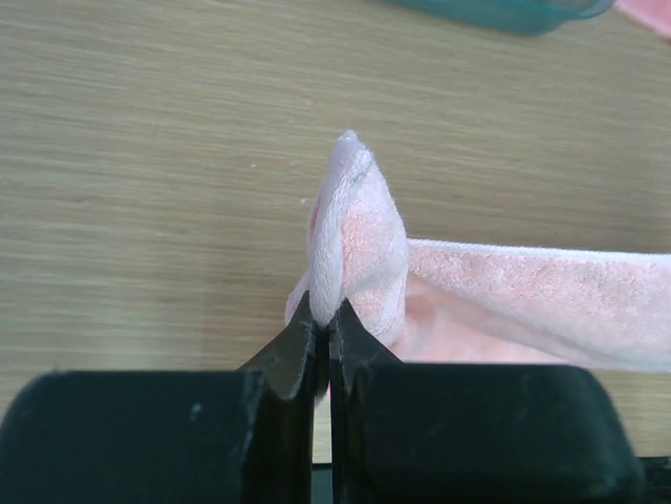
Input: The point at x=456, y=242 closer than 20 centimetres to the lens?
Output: no
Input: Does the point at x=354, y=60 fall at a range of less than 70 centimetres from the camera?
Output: yes
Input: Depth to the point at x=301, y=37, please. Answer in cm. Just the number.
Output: 46.3
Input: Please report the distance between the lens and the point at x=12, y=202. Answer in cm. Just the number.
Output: 38.3
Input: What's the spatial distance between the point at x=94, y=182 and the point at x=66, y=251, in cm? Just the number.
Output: 7.2
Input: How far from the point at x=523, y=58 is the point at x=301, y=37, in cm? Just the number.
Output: 28.3
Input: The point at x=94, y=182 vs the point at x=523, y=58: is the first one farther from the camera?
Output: no
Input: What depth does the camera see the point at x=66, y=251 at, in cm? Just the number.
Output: 38.6
